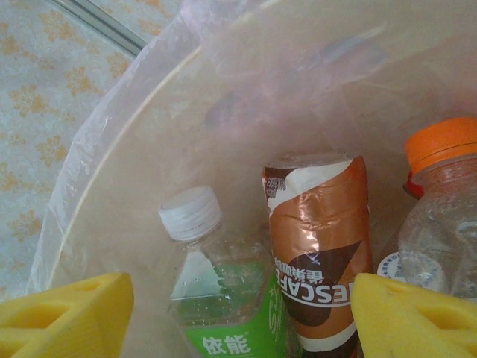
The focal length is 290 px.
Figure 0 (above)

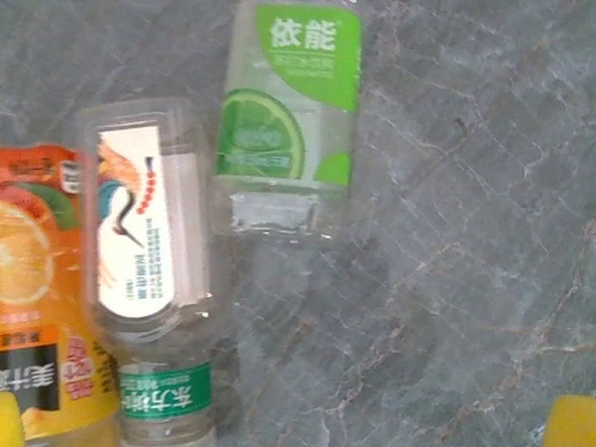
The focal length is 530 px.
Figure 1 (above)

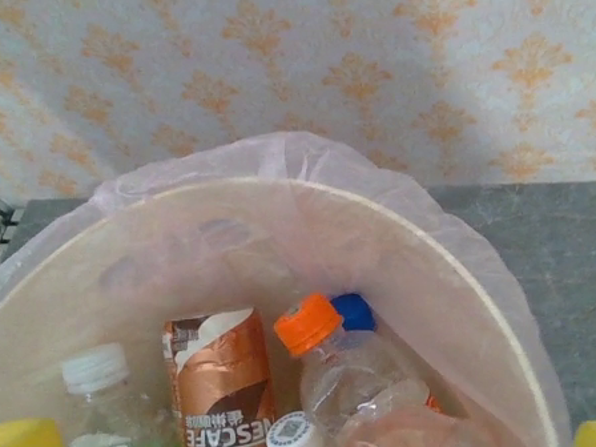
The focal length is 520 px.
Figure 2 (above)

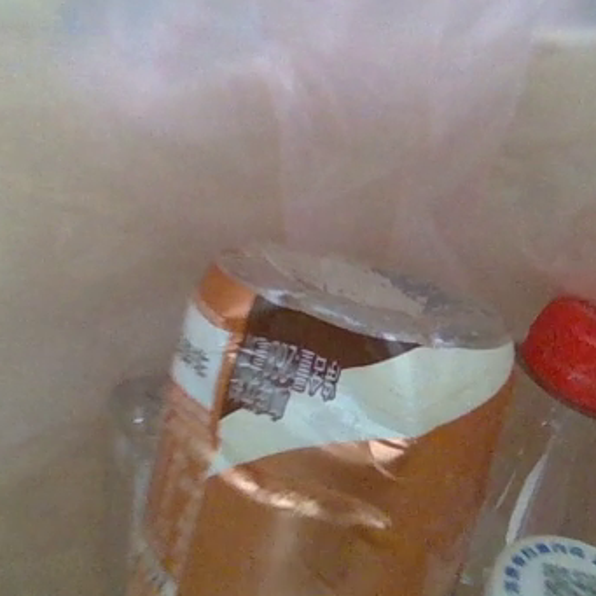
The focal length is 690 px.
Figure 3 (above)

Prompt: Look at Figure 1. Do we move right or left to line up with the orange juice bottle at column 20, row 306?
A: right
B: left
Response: B

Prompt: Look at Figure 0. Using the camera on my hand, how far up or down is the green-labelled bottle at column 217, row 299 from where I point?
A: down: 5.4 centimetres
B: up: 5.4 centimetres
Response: A

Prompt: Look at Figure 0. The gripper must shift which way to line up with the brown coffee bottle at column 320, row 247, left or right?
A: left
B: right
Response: B

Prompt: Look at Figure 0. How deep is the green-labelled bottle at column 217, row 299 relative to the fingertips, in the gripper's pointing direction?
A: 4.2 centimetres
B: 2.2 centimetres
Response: A

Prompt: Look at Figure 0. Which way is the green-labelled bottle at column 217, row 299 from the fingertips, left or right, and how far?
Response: left: 1.3 centimetres

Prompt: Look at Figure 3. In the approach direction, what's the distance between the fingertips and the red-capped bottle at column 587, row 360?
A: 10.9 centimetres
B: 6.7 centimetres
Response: B

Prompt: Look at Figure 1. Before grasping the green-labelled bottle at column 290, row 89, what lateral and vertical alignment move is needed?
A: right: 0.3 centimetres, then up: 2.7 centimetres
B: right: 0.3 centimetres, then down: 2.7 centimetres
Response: A

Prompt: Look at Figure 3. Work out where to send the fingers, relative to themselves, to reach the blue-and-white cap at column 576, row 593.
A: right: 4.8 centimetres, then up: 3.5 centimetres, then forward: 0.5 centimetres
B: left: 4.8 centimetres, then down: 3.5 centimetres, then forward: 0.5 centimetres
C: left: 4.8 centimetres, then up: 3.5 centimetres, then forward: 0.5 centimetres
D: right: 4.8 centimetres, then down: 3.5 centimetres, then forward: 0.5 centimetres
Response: D

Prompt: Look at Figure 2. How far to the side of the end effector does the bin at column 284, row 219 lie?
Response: left: 1.5 centimetres

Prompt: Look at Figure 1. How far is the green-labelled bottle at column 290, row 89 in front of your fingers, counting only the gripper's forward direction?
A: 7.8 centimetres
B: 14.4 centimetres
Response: B

